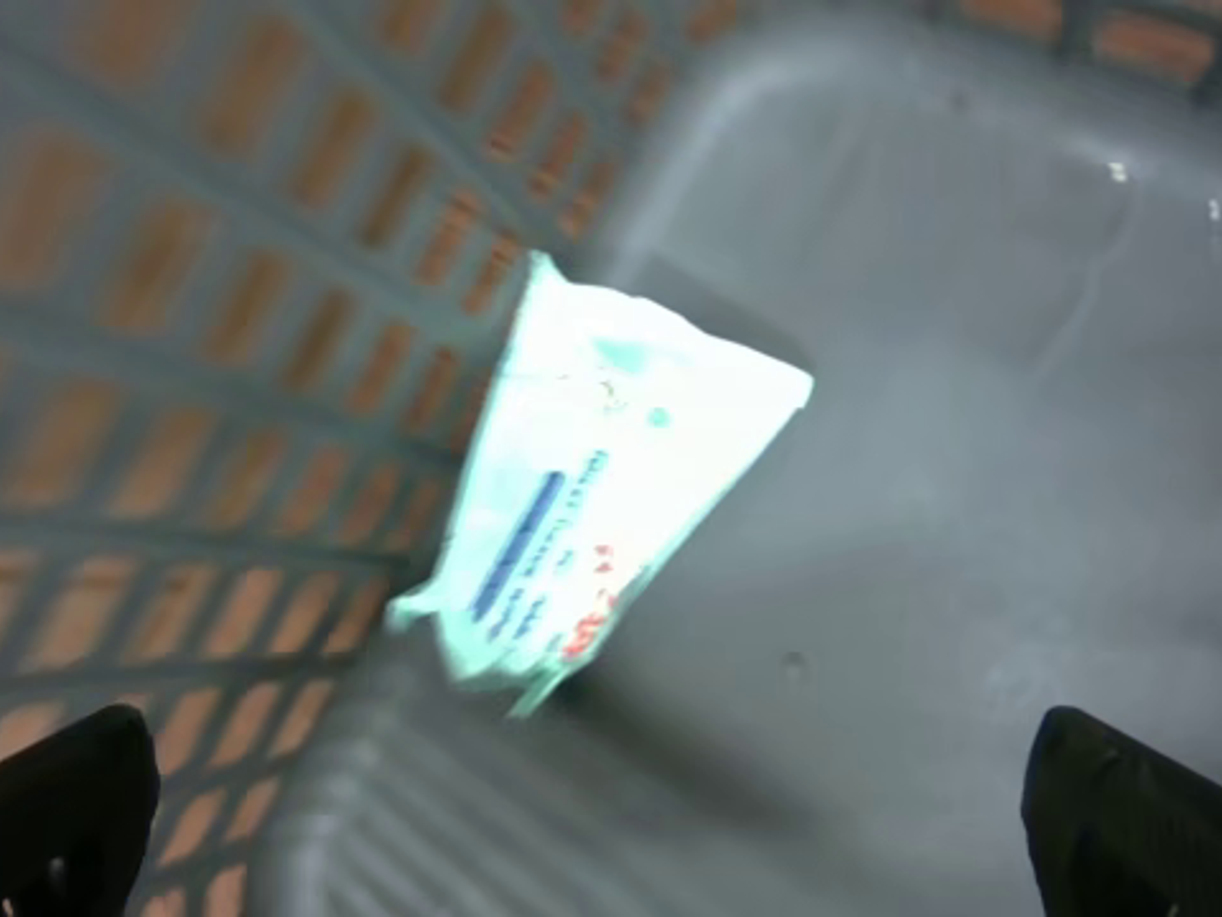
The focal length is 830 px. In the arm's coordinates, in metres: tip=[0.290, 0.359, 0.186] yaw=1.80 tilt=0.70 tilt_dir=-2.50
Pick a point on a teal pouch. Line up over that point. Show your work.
Teal pouch: pixel (637, 411)
Spot straight below the gripper: (740, 670)
Error right in the image ≈ -0.023 m
Error up in the image ≈ 0.072 m
Image right, in the arm's axes = (cos(yaw), sin(yaw)) = (cos(1.80), sin(1.80)) = (-0.227, 0.974)
Image up, in the arm's axes = (-sin(yaw), cos(yaw)) = (-0.974, -0.227)
Move = error right × image right + error up × image up = -0.023 × (-0.227, 0.974) + 0.072 × (-0.974, -0.227) = (-0.065, -0.039) m
New position = tip + move = (0.290, 0.359) + (-0.065, -0.039) = (0.225, 0.320) m
Distance to move = √((-0.065)² + (-0.039)²) = 0.076 m
Lined up to begin with (within 0.02 m)? 0.076 ≥ 0.02, so no
